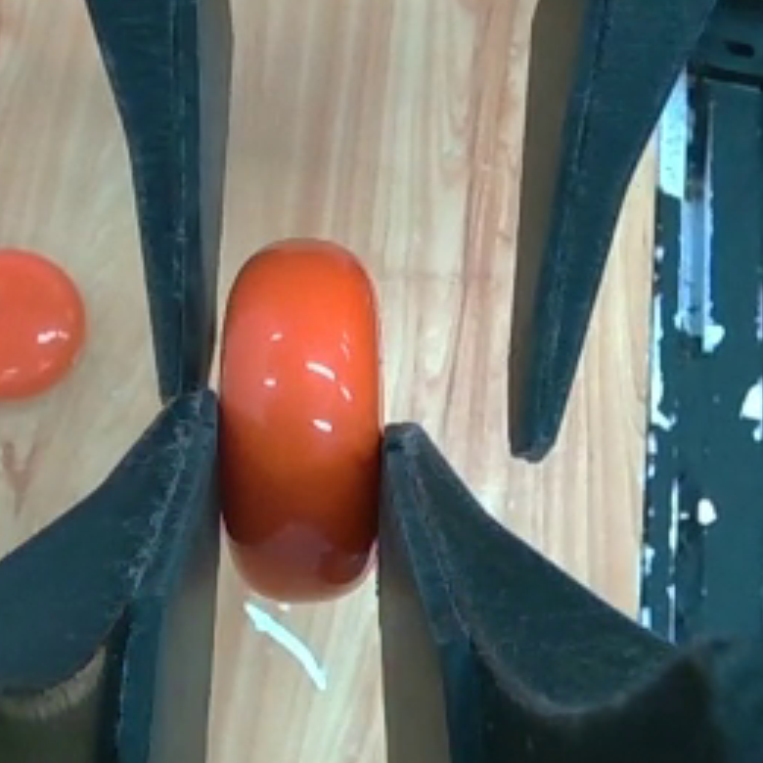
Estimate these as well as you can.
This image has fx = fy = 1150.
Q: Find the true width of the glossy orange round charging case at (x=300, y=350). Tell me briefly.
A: 1.9 centimeters or so.
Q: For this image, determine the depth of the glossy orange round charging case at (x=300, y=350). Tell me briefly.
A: Around 13.8 centimeters.
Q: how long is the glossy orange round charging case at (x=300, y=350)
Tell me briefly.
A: My estimate is 4.5 centimeters.
